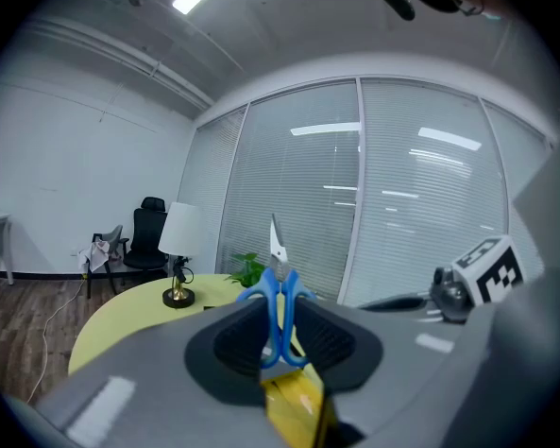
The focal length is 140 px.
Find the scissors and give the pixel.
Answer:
[276, 270]

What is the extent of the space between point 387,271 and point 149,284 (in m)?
1.203

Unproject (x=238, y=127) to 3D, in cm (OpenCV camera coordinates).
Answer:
(-43.3, -103.0, 131.0)

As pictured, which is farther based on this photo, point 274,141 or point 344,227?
point 274,141

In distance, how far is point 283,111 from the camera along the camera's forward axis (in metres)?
1.072

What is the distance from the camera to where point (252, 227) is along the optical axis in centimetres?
109.6

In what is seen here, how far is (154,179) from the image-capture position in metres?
1.563

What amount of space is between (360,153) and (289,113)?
0.710 meters

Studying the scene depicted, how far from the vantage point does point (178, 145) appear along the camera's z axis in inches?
69.42

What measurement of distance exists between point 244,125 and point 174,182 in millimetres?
1392

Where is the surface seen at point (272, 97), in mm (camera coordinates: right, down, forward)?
(-67, -1263, 1154)

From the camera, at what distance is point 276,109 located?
1113 mm

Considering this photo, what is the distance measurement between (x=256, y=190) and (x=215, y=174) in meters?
0.610

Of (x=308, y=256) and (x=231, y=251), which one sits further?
(x=231, y=251)

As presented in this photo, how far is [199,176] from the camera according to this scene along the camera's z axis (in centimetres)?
153.5

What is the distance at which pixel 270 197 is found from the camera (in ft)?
3.432

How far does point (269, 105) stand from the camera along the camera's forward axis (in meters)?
1.156

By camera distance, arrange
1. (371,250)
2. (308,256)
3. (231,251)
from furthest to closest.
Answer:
(231,251)
(308,256)
(371,250)
